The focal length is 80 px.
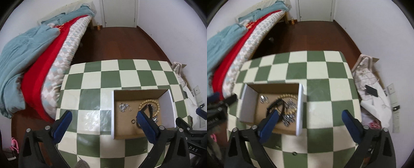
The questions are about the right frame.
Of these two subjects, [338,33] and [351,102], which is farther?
[338,33]

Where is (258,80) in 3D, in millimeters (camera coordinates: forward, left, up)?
(274, 207, 30)

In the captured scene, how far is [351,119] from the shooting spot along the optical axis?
8.0 cm

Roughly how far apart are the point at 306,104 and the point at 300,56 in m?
0.20

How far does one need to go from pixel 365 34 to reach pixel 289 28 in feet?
4.72

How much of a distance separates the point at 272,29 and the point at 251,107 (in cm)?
204.0

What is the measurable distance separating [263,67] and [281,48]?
87.1 centimetres

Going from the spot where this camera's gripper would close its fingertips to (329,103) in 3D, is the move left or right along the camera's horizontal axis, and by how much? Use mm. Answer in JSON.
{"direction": "right", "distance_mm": 57}

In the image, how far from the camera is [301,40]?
1.06 meters

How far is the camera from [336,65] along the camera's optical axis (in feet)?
0.96

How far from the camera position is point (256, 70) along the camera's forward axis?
29.6 centimetres

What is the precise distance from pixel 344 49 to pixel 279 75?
1070mm

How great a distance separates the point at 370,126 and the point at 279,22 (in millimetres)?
2647

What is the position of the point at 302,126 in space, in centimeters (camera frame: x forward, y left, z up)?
(19.5, 2.1, -10.3)

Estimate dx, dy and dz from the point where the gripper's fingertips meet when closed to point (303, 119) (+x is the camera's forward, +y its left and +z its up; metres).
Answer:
(0.085, 0.019, -0.053)

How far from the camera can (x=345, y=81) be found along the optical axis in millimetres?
263

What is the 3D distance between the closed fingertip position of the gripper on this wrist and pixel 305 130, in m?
0.11

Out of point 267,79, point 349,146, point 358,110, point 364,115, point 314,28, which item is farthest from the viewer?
point 314,28

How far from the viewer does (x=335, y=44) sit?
1.02m

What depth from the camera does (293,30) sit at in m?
1.25

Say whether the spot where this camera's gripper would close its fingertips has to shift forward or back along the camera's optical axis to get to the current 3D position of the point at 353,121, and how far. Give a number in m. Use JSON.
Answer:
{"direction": "back", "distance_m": 0.054}

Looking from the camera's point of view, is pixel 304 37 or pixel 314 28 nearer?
pixel 304 37

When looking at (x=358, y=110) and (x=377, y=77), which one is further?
(x=377, y=77)

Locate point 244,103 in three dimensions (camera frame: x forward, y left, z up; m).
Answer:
(0.175, 0.193, -0.048)

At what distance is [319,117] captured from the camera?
8.52 inches

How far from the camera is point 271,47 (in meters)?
1.03

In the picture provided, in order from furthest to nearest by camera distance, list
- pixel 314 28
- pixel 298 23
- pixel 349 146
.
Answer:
1. pixel 298 23
2. pixel 314 28
3. pixel 349 146
